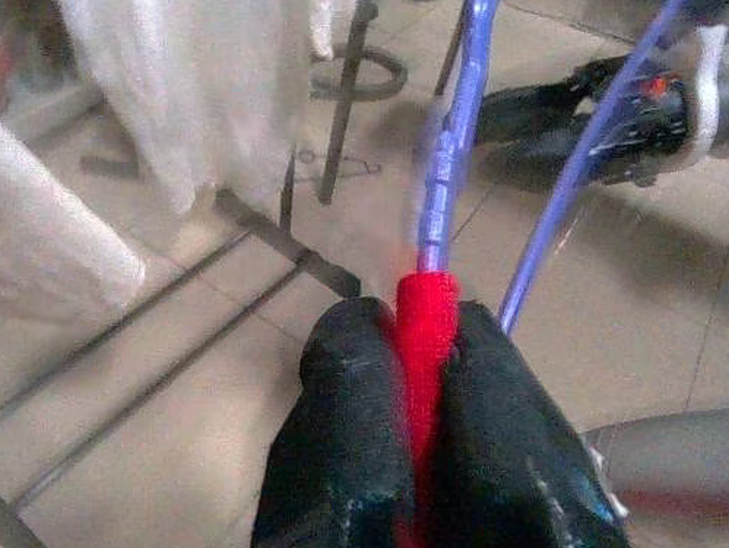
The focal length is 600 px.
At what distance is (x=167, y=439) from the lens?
0.96m

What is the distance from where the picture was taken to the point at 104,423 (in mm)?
959

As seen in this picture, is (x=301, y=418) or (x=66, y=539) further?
(x=66, y=539)

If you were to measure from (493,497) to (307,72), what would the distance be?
29.63 inches

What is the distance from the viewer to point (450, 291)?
79mm

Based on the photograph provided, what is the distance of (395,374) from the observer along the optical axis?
0.07 meters

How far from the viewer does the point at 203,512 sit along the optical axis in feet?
2.90

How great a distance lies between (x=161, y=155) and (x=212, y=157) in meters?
0.07

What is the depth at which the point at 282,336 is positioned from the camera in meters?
1.14

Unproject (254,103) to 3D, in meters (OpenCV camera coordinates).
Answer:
(-0.143, -0.223, 0.776)

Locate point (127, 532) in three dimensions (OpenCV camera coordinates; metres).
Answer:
(-0.343, 0.375, 0.849)

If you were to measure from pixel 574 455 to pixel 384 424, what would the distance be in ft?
0.07

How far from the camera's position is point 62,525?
847 millimetres

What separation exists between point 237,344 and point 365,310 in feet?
3.51

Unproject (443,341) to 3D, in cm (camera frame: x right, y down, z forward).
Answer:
(1.0, 0.9, 7.5)

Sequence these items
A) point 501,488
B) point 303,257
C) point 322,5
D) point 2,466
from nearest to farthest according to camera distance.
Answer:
point 501,488 < point 322,5 < point 2,466 < point 303,257

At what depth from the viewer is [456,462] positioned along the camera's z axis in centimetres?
6.3

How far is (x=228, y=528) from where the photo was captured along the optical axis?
2.863 ft

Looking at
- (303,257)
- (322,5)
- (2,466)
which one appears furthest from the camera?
(303,257)

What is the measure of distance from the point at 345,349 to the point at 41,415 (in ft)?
3.45

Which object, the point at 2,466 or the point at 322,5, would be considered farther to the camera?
the point at 2,466

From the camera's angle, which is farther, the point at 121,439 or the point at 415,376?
the point at 121,439
